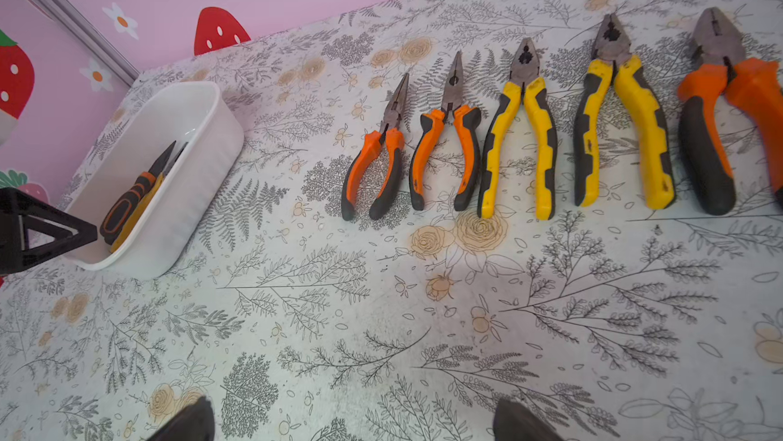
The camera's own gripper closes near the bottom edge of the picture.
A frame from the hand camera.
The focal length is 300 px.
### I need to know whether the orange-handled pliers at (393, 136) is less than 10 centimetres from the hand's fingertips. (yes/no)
no

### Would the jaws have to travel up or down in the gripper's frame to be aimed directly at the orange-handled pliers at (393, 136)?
up

